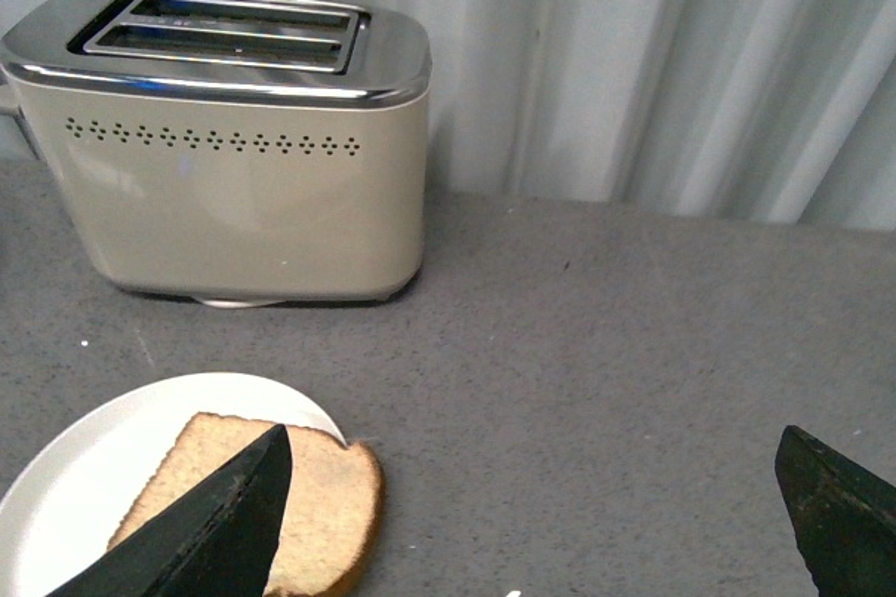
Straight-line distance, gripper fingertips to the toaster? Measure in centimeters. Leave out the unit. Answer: 31.8
